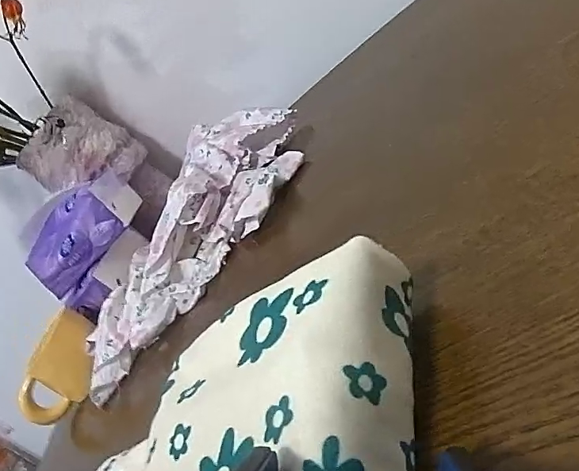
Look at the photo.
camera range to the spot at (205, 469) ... 6.6 inches
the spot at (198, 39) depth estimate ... 28.6 inches
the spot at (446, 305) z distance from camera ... 8.8 inches
